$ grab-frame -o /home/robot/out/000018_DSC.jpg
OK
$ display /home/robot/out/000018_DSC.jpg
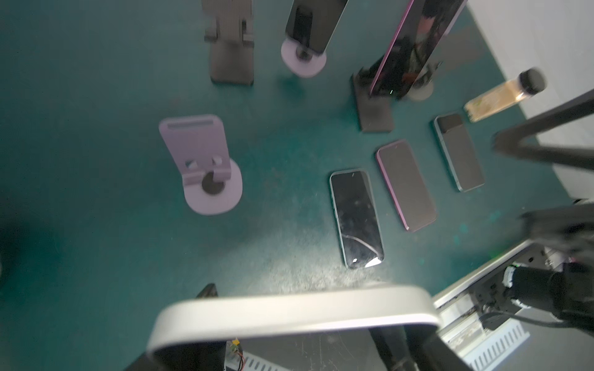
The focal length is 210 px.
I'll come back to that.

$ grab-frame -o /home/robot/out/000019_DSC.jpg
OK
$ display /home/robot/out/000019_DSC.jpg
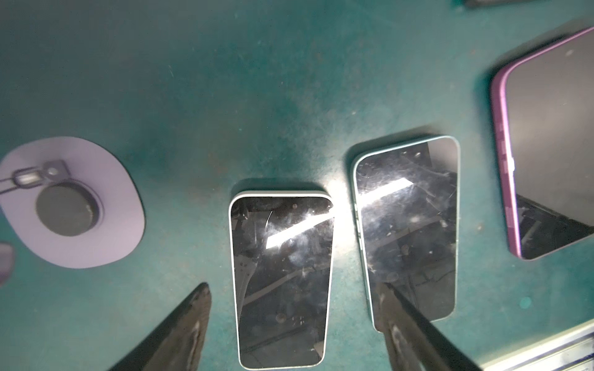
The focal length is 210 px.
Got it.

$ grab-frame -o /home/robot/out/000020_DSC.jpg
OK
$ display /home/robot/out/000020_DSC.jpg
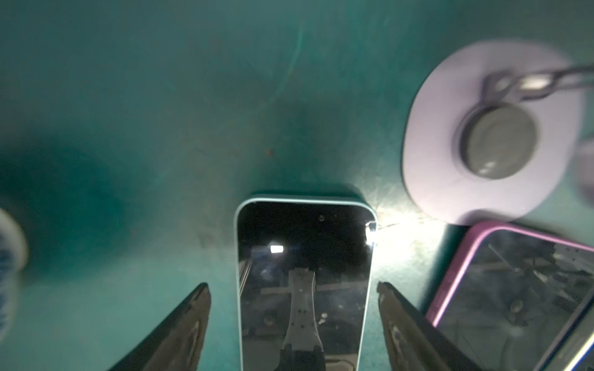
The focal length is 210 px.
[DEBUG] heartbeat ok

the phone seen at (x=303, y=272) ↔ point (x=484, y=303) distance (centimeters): 10
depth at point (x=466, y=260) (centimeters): 11
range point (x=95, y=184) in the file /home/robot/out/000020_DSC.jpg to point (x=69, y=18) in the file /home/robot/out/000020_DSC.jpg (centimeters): 7
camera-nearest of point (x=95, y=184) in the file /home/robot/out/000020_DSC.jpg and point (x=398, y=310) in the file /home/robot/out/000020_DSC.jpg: point (x=398, y=310) in the file /home/robot/out/000020_DSC.jpg
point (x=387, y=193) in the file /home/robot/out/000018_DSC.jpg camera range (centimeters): 37
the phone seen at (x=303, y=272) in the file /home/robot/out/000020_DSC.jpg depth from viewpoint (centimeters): 12
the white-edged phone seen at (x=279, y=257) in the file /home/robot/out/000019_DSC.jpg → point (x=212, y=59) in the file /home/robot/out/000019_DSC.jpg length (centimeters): 13
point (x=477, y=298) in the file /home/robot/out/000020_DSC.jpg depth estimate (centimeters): 12
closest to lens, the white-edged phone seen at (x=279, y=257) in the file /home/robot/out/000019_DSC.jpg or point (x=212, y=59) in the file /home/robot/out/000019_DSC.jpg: point (x=212, y=59) in the file /home/robot/out/000019_DSC.jpg
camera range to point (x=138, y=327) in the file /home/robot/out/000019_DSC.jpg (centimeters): 16
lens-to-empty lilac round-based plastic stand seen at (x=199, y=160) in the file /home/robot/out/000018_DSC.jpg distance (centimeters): 25
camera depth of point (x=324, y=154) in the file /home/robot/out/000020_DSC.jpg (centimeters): 11
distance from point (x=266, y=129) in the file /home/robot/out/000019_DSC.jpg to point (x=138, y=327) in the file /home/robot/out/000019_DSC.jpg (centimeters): 18
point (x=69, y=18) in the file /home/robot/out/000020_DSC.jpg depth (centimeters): 9
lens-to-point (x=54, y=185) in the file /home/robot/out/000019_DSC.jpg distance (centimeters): 13
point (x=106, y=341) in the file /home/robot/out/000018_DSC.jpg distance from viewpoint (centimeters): 25
